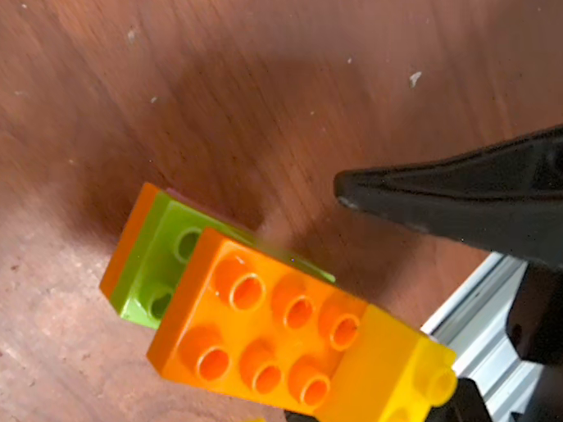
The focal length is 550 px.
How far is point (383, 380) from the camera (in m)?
0.137
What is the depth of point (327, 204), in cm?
21.4
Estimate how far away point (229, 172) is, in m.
0.189
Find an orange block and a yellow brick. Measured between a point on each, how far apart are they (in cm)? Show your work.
Orange block: pixel (256, 332), depth ≈ 12.9 cm
Yellow brick: pixel (393, 379), depth ≈ 13.5 cm
Gap in the image plane ≈ 3.6 cm
Depth gap = 13.5 - 12.9 = 0.6 cm
Straight-line distance = sqrt(gap in the image plane^2 + depth gap^2) = sqrt(3.6^2 + 0.6^2) = 3.6 cm
